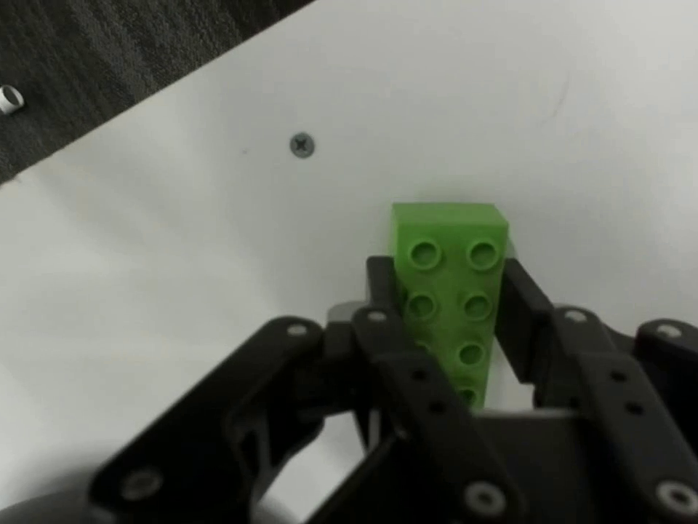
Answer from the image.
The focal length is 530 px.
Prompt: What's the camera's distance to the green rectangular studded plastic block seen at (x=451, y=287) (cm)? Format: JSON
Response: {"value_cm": 15.6}

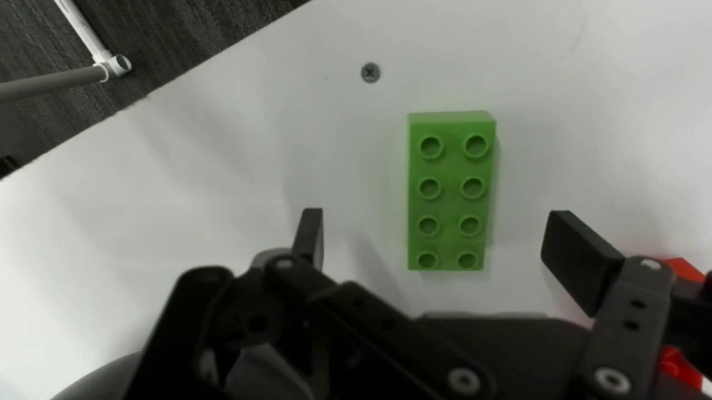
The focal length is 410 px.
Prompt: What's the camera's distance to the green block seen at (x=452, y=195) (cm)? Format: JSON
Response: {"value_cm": 16.3}

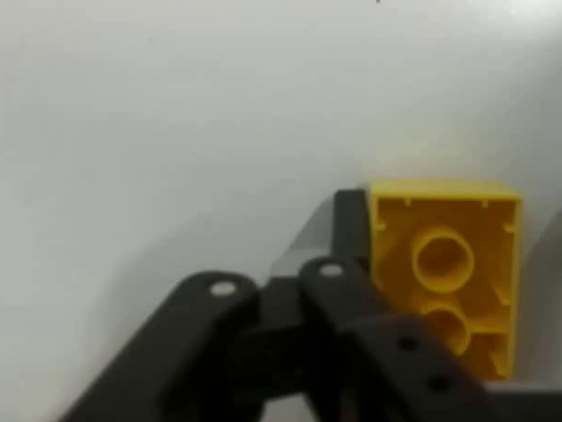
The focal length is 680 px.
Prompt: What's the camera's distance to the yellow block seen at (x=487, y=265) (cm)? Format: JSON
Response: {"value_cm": 15.6}

